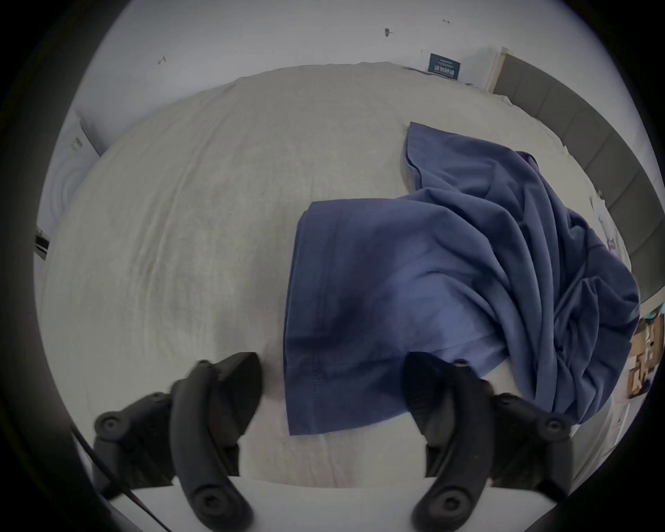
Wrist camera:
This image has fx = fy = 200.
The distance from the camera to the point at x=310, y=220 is 14 cm.
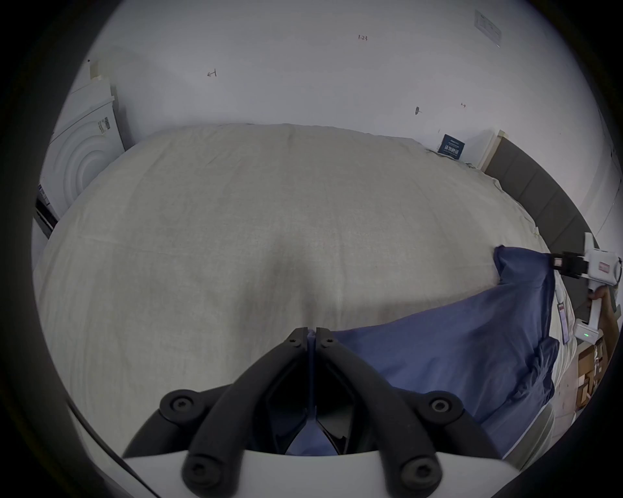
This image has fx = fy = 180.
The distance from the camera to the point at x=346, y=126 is 74 cm.
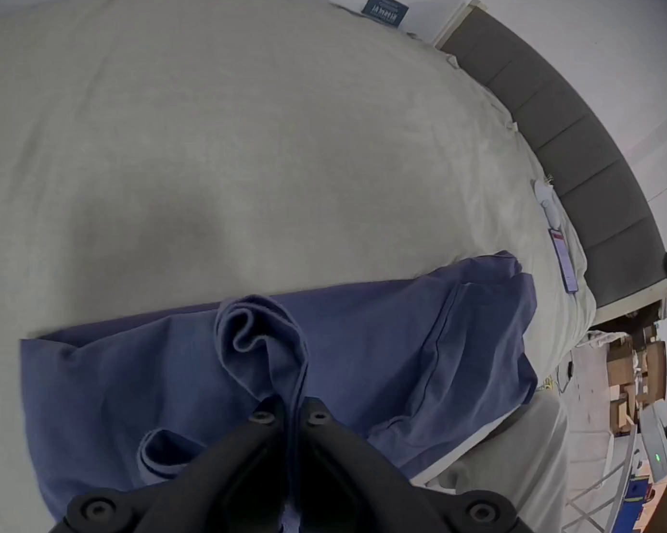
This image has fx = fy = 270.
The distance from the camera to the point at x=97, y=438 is 9 cm.
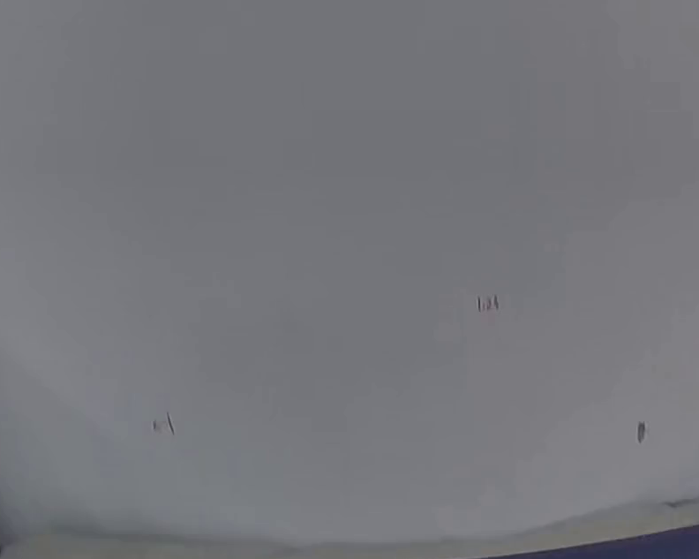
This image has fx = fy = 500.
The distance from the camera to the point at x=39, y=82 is 85 cm.
